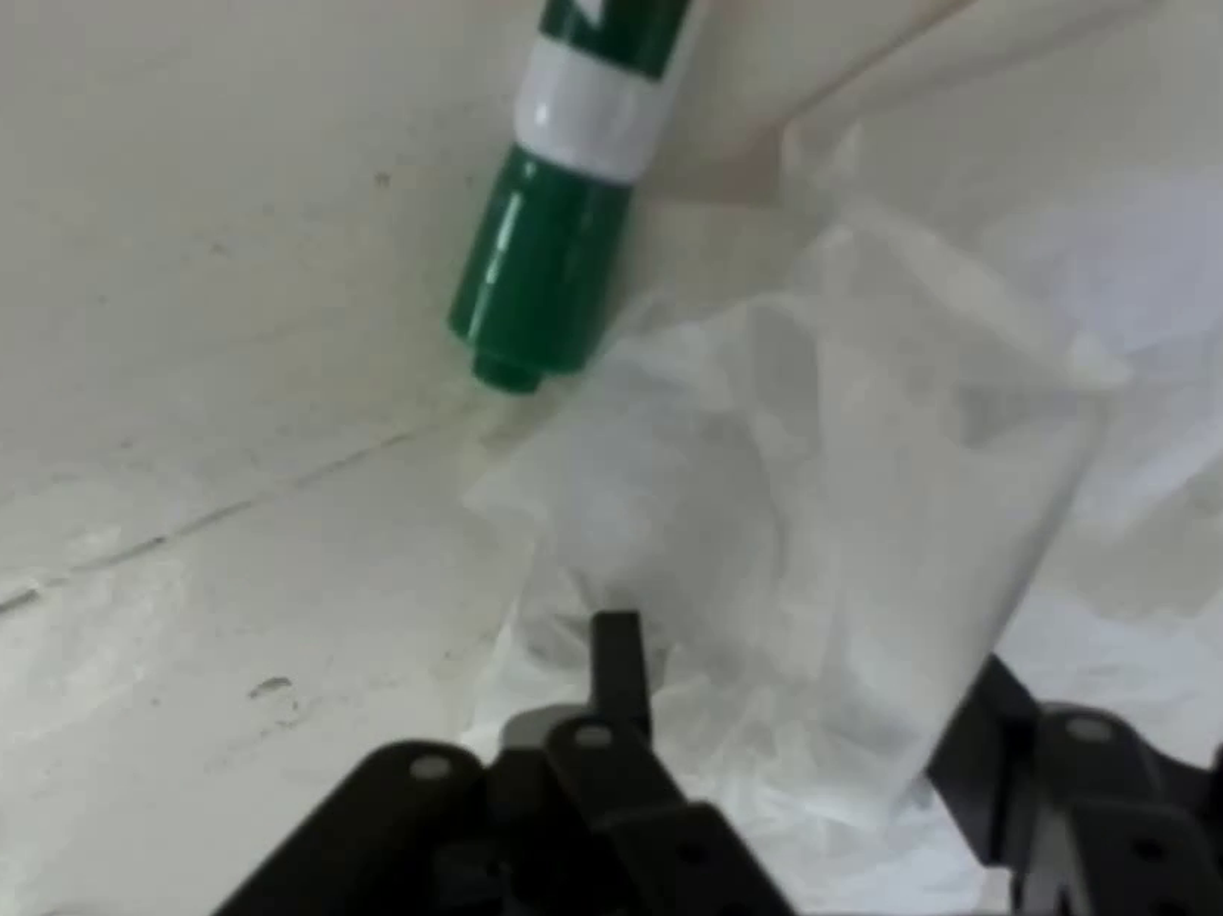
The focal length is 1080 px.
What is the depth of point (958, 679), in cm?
15.3
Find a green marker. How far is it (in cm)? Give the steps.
Location: (552, 251)
Edges: (502, 166), (632, 205)
Apparent size = √((632 - 502)² + (205 - 166)²) = 136 px
Actual size ≈ 1.6 cm
Distance from the camera = focal length × actual size / apparent size = 1080 × 1.6 / 136 = 12.7 cm
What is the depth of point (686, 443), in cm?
15.5
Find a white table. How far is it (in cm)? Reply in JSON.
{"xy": [6, 369], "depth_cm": 13.6}
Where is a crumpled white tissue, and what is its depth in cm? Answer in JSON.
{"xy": [819, 487], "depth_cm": 15.7}
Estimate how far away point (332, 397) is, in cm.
14.5
